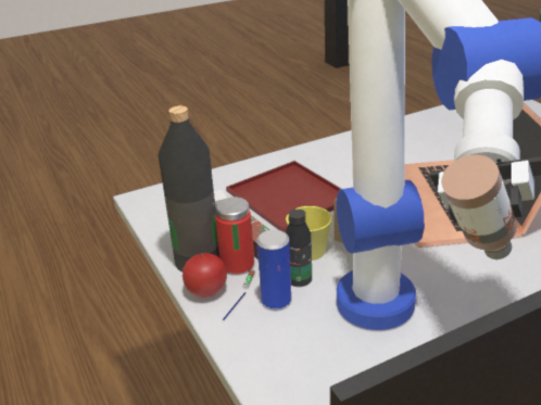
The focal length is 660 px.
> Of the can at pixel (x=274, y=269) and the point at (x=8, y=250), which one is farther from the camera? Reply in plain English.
Looking at the point at (x=8, y=250) and the can at pixel (x=274, y=269), the one further back is the point at (x=8, y=250).
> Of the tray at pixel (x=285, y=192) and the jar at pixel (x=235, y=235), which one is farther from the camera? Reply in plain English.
Looking at the jar at pixel (x=235, y=235) and the tray at pixel (x=285, y=192), the one further back is the tray.
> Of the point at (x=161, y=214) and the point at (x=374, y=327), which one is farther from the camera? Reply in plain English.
Looking at the point at (x=374, y=327) and the point at (x=161, y=214), the one further back is the point at (x=161, y=214).
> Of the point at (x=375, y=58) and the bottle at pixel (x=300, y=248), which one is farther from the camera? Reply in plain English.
Looking at the bottle at pixel (x=300, y=248) and the point at (x=375, y=58), the one further back is the bottle at pixel (x=300, y=248).
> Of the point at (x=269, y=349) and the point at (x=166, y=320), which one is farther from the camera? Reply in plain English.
Looking at the point at (x=166, y=320) and the point at (x=269, y=349), the one further back is the point at (x=166, y=320).
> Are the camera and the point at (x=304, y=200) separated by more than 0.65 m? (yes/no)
Yes.
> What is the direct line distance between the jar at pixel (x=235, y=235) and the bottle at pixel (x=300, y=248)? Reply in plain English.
From the jar at pixel (x=235, y=235) to the bottle at pixel (x=300, y=248) it is 0.121 m.
